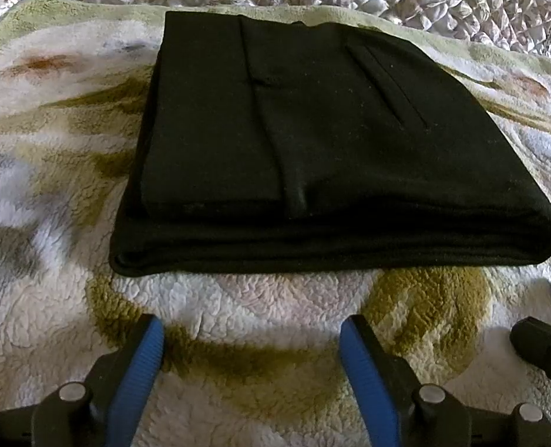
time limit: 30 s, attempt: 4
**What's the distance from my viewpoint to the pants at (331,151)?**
14.0 centimeters from the camera.

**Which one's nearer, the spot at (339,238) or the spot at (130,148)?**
It looks like the spot at (339,238) is nearer.

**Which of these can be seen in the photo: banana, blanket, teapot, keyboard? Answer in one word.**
Blanket

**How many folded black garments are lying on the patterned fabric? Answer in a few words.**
Just one garment

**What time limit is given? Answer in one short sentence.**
The time limit is 30 seconds.

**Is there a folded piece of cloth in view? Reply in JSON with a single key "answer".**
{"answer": "yes"}

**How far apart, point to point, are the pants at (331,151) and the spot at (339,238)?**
Just about 3.5 centimeters.

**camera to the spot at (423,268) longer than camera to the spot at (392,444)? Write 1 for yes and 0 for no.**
1

